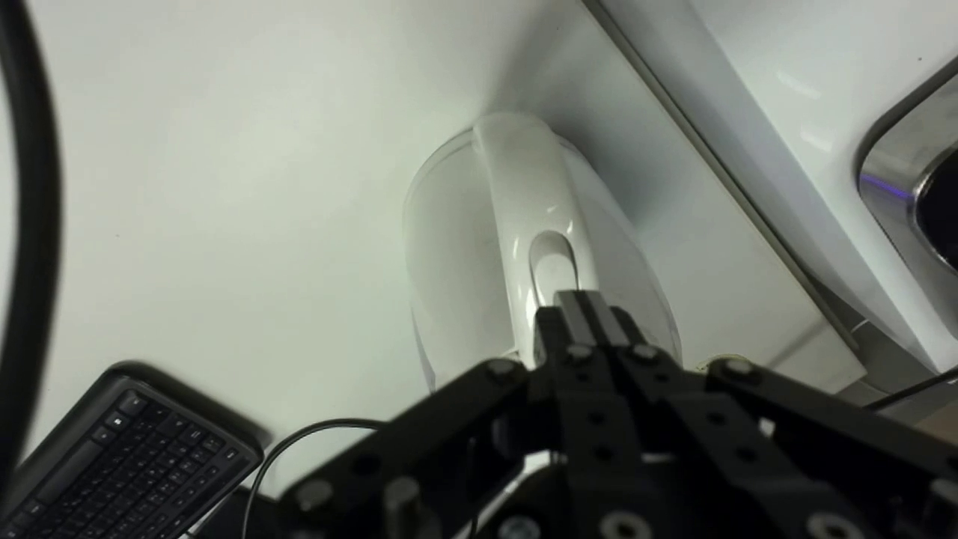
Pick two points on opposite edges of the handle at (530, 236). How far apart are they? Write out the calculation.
True span ≈ 3.3 cm
Endpoints: (499, 243), (584, 225)
Span in pixels = sqrt((584 - 499)^2 + (243 - 225)^2) = 87 px
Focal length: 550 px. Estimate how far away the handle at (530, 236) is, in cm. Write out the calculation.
Depth = focal length * true span / span in pixels = 550 * 3.3 / 87 = 20.9 cm
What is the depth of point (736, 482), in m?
0.08
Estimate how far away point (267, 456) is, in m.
0.55
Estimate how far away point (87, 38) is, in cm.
35.3
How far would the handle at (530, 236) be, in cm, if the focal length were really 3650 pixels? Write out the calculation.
Depth = focal length * true span / span in pixels = 3650 * 3.3 / 87 = 138.4 cm
